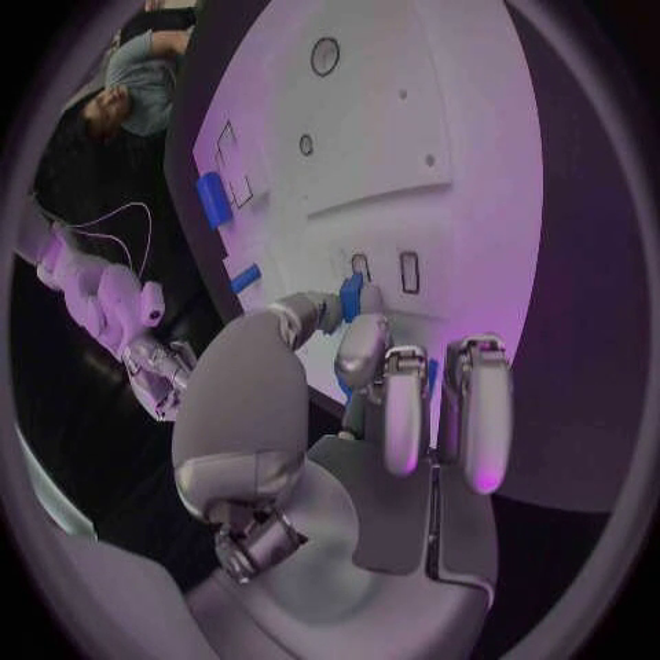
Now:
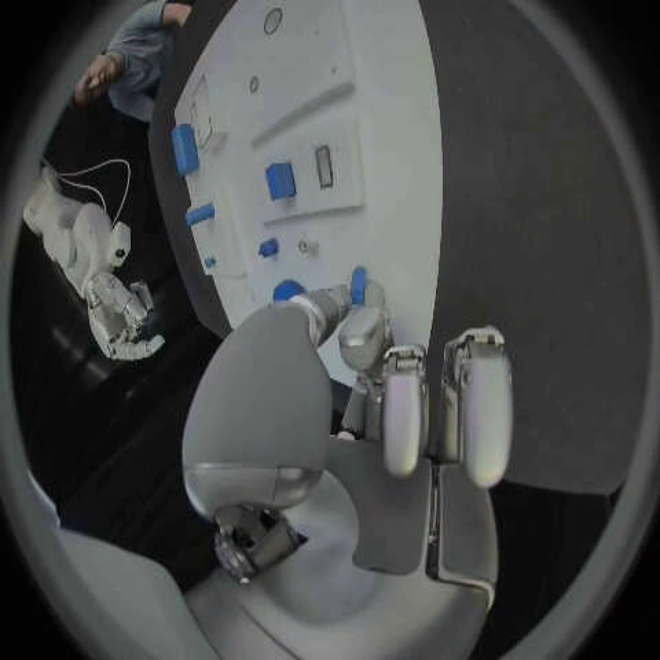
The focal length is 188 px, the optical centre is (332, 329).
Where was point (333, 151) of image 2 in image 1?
[422, 261]
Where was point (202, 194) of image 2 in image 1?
[243, 255]
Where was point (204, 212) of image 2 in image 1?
[248, 276]
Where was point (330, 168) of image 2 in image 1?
[417, 277]
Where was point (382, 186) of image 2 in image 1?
[470, 302]
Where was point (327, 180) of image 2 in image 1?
[412, 287]
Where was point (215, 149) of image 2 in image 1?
[255, 208]
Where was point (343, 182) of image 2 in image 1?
[429, 293]
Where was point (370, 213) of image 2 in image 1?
[453, 322]
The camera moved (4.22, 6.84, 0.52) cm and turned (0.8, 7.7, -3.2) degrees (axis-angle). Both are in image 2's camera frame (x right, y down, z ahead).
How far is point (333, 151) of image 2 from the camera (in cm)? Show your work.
Match in image 1: (422, 261)
Lens distortion: too large to triangulate
Depth by eye ≈ 10.9 cm
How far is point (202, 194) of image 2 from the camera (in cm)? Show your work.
Match in image 1: (243, 255)
Lens distortion: too large to triangulate
Depth by eye ≈ 21.1 cm
